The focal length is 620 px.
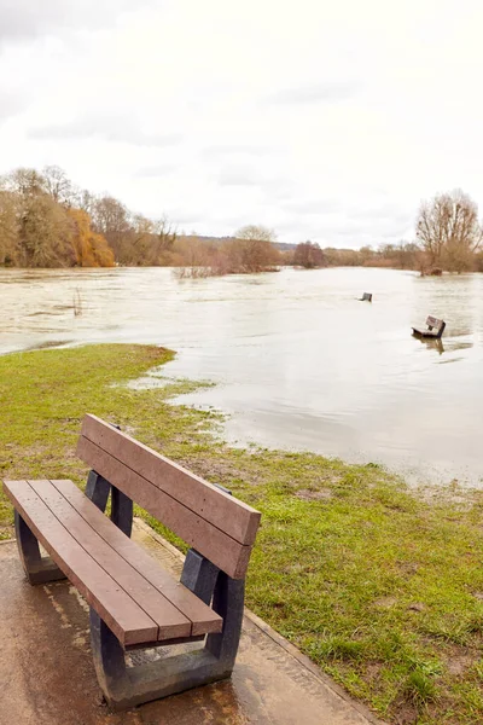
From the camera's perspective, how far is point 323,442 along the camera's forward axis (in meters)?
7.16

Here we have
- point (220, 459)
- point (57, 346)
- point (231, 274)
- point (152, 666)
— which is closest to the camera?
point (152, 666)

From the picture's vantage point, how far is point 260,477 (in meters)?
5.65

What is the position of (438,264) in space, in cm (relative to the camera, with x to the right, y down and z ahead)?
(2462, -1227, 7700)

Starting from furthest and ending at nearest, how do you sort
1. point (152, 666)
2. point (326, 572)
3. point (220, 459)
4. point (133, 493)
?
1. point (220, 459)
2. point (326, 572)
3. point (133, 493)
4. point (152, 666)

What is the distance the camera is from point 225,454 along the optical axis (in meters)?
6.31

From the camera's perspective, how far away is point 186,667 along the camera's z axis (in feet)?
8.33

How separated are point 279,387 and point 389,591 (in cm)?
708

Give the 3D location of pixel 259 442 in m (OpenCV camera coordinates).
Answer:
(0.20, 0.91, 6.96)

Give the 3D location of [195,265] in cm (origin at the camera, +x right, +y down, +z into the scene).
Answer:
(-478, -1000, 6353)

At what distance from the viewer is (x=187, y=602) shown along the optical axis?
236 centimetres

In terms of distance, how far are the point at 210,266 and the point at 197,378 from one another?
5544cm

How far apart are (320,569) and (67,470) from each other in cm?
266

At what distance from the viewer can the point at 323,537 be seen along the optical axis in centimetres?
429

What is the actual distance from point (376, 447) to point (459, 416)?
2.27 m

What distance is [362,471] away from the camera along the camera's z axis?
19.8ft

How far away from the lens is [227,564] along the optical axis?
233cm

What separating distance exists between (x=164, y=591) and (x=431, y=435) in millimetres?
5879

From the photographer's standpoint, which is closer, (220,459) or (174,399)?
(220,459)

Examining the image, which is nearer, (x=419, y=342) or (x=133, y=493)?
(x=133, y=493)

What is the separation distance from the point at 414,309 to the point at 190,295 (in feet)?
48.8

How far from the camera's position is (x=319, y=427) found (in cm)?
789

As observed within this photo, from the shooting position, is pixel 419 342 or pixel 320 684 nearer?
pixel 320 684
